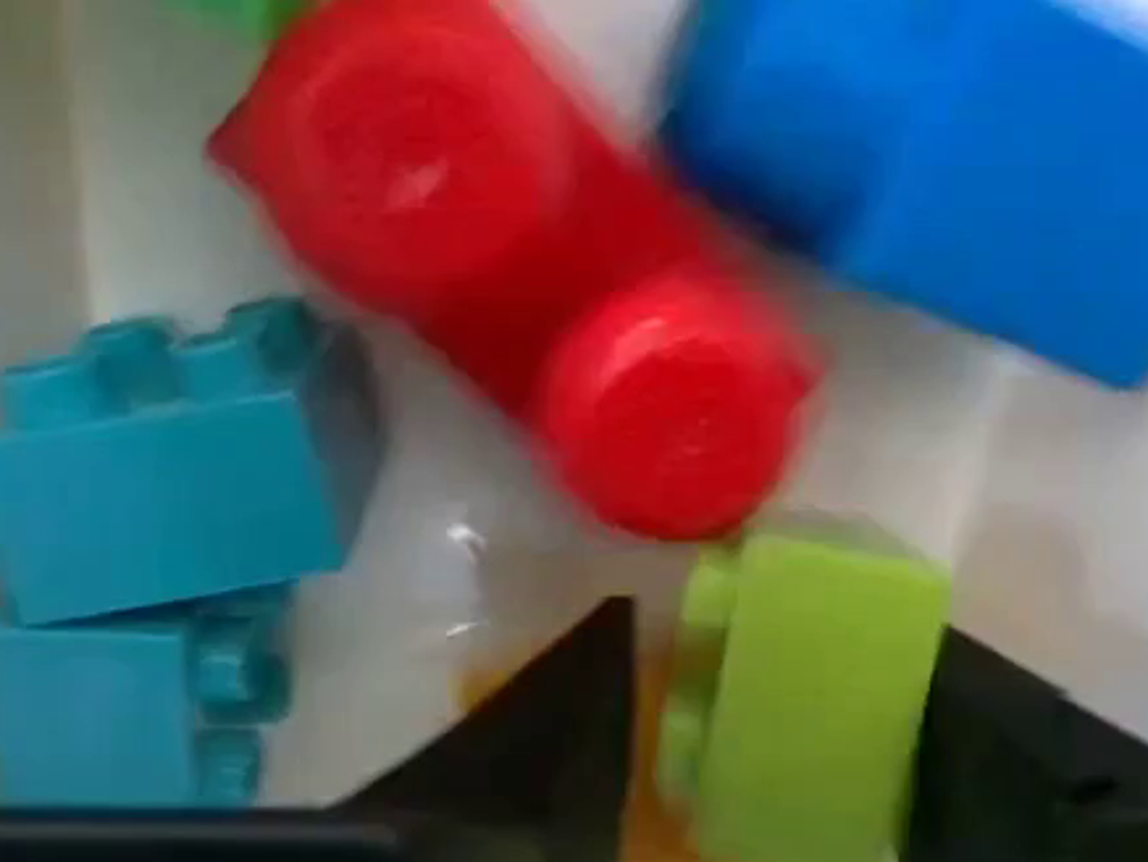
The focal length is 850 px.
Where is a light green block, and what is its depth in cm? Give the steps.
Location: (802, 695)
Endpoints: (671, 676), (921, 726)
Apparent size = sqrt((921 - 671)^2 + (726 - 676)^2) = 255 px
Real size: about 2.5 cm
Depth = focal length * real size / apparent size = 850 * 2.5 / 255 = 8.3 cm
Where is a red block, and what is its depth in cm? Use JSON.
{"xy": [526, 261], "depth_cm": 7.3}
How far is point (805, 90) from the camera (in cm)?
7.9
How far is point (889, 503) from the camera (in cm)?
12.4
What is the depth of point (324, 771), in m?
0.128
